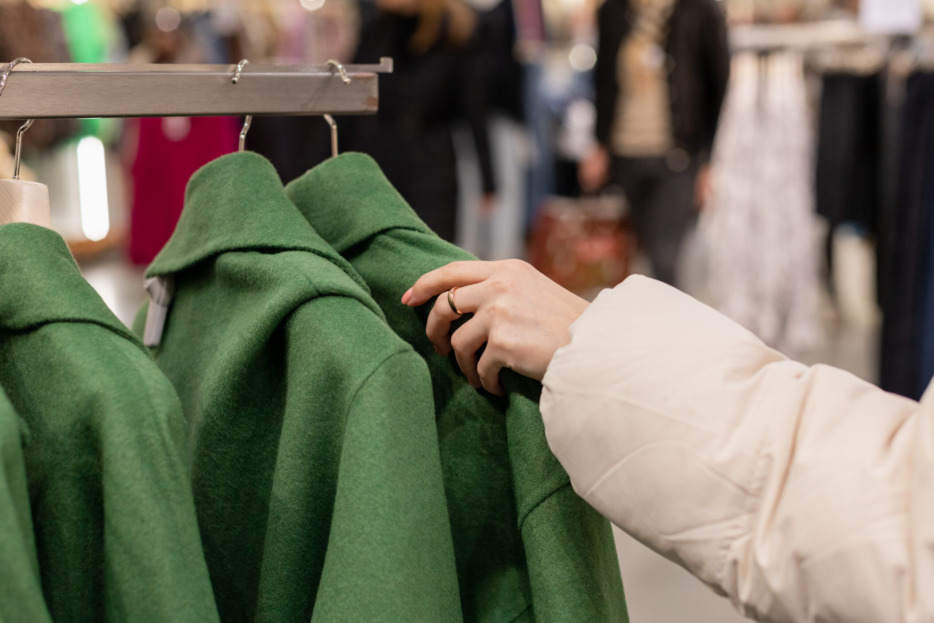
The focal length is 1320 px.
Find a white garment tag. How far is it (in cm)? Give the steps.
Position in the image: (157, 307)
Endpoints: (150, 346), (162, 276)
Apparent size = √((162 - 150)² + (346 - 276)²) = 71 px
Actual size ≈ 6.5 cm
Distance from the camera = focal length · actual size / apparent size = 1320 · 6.5 / 71 = 120.8 cm
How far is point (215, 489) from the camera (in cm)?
114.3
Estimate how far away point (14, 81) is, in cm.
111.8
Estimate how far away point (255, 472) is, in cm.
114.4
